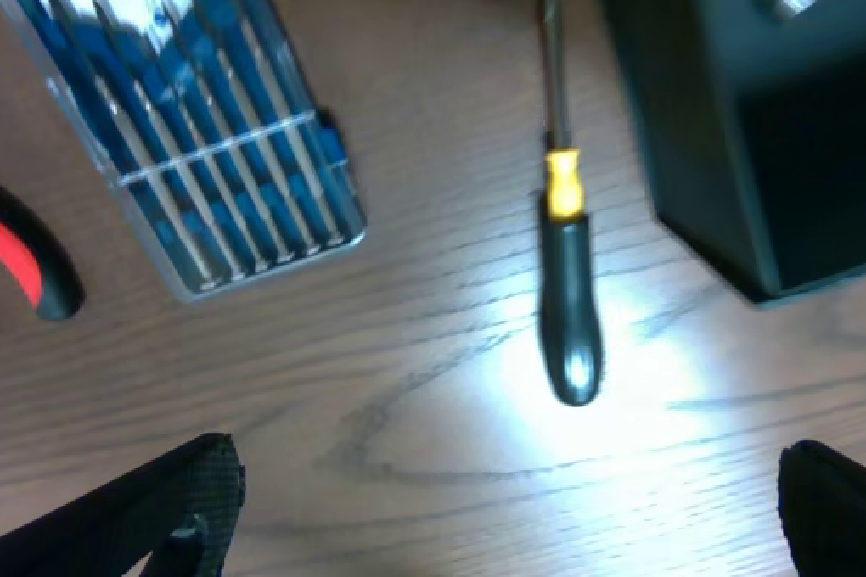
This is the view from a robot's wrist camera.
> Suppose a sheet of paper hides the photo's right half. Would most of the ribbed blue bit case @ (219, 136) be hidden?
no
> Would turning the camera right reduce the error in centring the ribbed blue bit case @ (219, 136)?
no
